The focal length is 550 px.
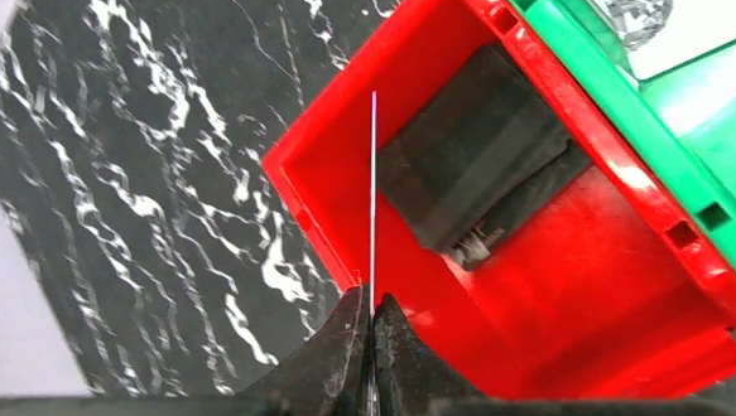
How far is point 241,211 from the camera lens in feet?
1.187

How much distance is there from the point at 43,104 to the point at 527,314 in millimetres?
439

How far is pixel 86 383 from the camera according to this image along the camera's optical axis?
0.481 meters

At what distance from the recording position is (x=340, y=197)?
250mm

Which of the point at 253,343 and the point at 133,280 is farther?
the point at 133,280

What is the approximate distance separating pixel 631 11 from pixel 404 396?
208mm

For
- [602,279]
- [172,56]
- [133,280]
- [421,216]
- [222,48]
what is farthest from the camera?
[133,280]

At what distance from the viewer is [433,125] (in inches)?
10.30

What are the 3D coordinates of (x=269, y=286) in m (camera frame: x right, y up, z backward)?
(-0.064, -0.051, -0.354)

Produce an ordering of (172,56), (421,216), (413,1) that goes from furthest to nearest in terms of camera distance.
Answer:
1. (172,56)
2. (421,216)
3. (413,1)

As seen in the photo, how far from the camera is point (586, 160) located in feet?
0.779

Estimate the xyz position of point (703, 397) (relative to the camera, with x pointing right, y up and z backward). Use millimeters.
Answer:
(145, -82, -226)

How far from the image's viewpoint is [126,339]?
1.454 ft

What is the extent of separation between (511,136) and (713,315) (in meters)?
0.107

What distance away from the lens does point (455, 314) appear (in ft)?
0.855

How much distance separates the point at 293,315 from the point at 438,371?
10.56 inches

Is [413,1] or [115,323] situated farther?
[115,323]

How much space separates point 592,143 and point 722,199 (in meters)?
0.040

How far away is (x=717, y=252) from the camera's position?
154mm

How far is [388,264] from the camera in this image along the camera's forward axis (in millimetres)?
254

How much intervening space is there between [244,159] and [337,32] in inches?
4.06

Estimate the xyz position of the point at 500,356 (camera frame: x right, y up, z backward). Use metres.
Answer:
(0.065, -0.073, -0.264)
